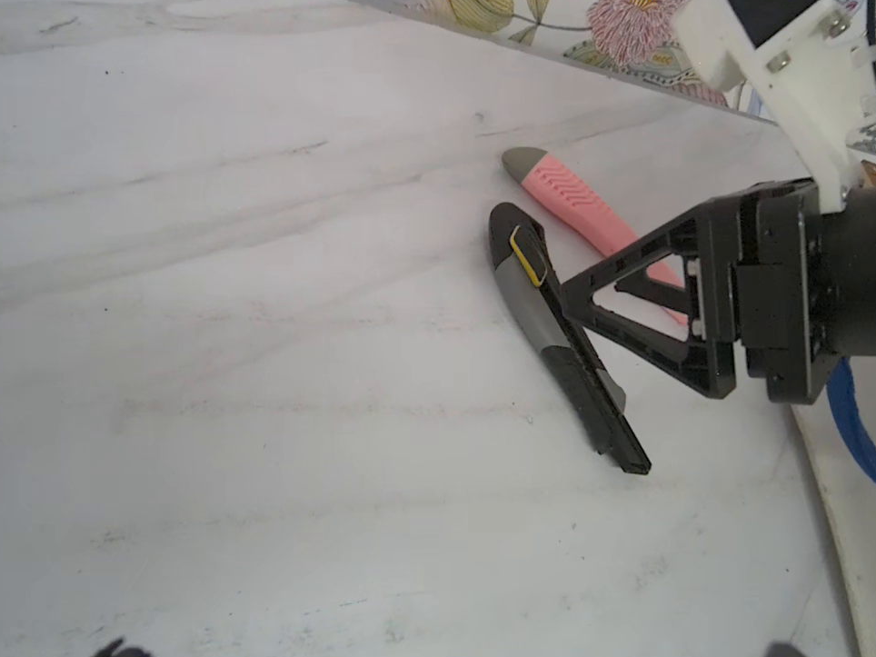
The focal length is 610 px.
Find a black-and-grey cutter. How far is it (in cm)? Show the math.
Position in the image: (525, 276)
Edge pixels: (495, 206), (626, 472)
Span in pixels = √((626 − 495)² + (472 − 206)²) = 297 px
True span ≈ 15.0 cm
Distance = focal length × true span / span in pixels = 610 × 15.0 / 297 = 30.8 cm
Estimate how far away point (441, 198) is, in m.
0.352
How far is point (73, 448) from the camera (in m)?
0.218
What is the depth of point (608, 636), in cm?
27.2
